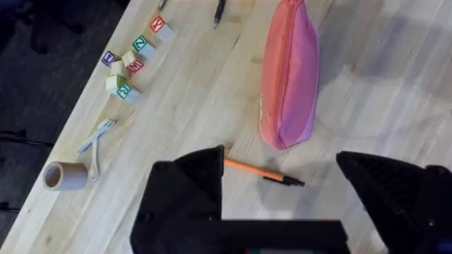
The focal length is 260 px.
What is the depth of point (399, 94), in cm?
37.5
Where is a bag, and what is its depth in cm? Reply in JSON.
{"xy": [289, 84], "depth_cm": 35.2}
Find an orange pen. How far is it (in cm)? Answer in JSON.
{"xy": [275, 176], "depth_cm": 40.9}
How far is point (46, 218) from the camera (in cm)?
59.0
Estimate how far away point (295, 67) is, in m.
0.353
